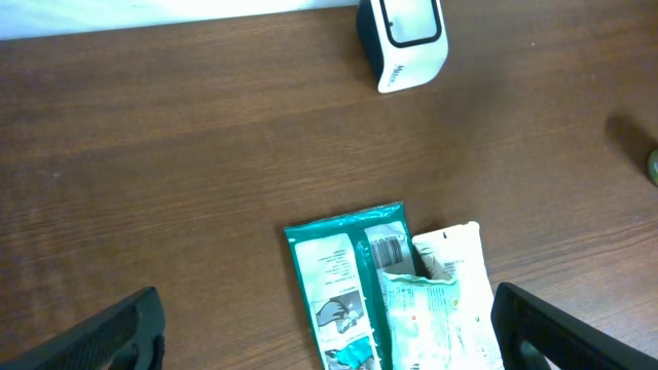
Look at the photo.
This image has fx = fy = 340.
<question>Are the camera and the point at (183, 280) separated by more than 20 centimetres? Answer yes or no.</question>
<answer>yes</answer>
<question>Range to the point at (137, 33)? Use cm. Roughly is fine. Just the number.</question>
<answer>40</answer>
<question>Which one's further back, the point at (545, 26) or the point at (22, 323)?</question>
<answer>point at (545, 26)</answer>
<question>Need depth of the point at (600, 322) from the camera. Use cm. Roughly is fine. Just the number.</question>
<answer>42</answer>
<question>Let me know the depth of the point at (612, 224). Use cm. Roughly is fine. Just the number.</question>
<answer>46</answer>
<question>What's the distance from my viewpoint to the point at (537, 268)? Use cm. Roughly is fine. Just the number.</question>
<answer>42</answer>
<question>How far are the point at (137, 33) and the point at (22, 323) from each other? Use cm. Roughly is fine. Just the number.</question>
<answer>33</answer>
